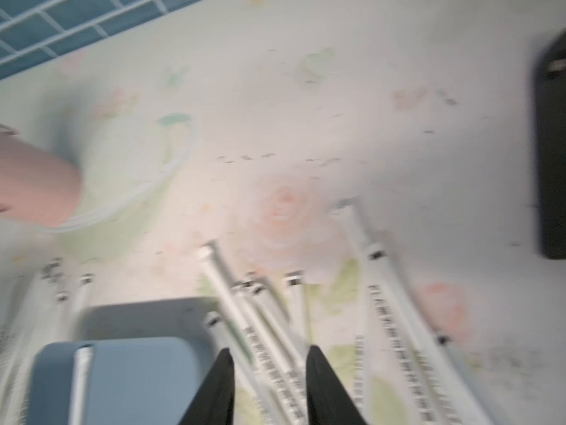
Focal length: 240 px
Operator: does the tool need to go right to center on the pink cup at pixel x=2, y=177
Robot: No.
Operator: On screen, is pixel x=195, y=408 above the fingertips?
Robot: No.
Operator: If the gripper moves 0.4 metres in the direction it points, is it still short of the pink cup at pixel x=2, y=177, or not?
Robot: No.
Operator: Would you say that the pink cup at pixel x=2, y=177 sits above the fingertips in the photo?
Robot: Yes.
